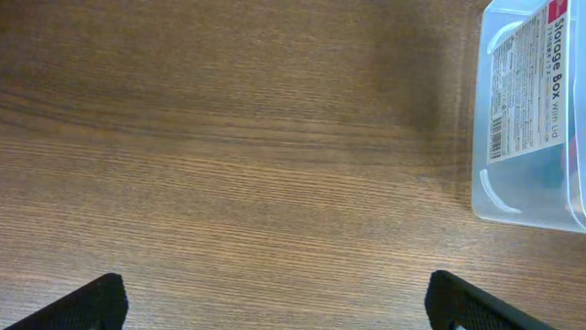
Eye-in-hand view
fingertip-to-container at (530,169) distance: 6.1 inches
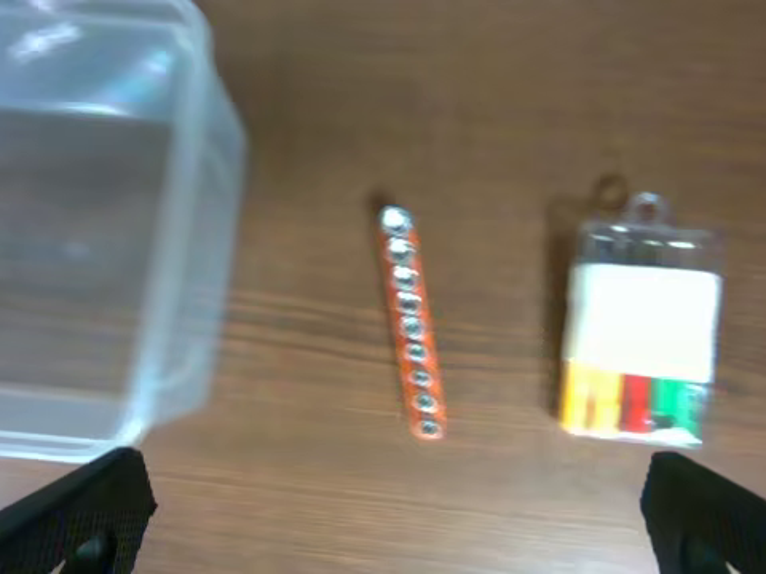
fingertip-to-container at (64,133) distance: 12.2 inches
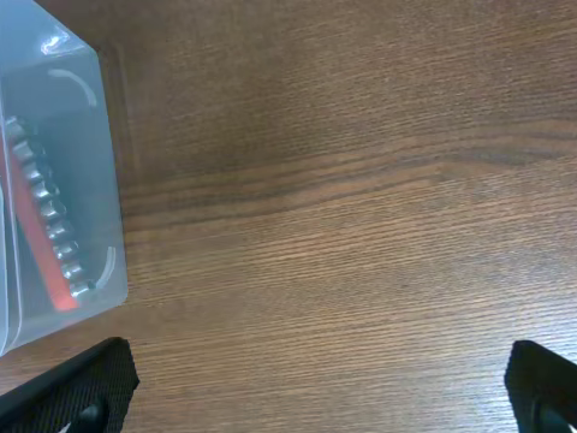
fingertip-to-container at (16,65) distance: 11.1 inches
